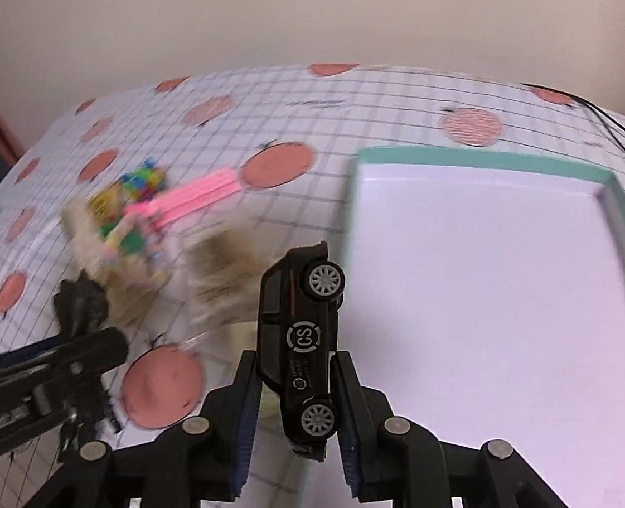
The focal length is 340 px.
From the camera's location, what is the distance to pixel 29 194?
0.445 metres

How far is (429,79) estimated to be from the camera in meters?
0.374

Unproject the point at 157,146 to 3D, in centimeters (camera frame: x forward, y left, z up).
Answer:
(40.1, 20.0, 14.2)

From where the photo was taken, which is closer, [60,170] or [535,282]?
[535,282]

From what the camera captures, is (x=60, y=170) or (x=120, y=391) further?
(x=60, y=170)

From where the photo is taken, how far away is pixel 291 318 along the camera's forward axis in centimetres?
10.7

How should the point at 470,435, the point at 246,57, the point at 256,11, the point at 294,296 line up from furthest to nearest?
1. the point at 246,57
2. the point at 256,11
3. the point at 470,435
4. the point at 294,296

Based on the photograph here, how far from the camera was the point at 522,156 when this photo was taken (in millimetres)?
235

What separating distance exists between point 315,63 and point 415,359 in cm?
42.3

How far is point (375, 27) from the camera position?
391mm

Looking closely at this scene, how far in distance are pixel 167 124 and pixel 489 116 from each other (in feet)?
1.362

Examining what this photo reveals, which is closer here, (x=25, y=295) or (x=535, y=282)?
(x=535, y=282)

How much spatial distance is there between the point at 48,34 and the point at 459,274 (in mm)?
1027

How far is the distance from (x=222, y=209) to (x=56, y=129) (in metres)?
0.632

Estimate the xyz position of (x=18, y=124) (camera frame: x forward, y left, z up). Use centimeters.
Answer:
(92.4, 116.4, 54.7)

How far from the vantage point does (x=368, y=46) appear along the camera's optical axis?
1.358 feet

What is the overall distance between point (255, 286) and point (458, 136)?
24.4cm

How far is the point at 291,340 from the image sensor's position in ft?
0.342

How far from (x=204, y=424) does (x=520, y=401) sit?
186mm

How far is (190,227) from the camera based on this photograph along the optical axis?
0.986 feet

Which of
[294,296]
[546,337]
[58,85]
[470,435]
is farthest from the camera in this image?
[58,85]

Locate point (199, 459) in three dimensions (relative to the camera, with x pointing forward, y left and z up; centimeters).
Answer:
(6.5, 2.5, -4.7)

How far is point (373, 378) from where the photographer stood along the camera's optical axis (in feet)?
0.640
